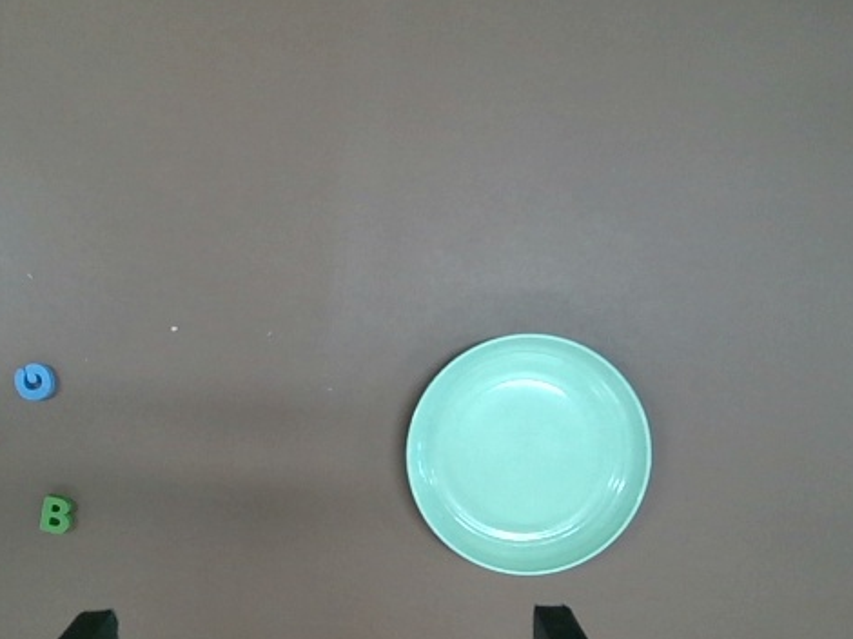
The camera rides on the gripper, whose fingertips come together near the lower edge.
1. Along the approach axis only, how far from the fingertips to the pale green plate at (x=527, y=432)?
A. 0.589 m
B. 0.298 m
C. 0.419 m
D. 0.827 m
C.
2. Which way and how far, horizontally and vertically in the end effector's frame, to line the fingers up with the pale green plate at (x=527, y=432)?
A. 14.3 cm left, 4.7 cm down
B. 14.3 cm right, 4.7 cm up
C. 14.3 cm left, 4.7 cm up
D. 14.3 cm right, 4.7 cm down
D.
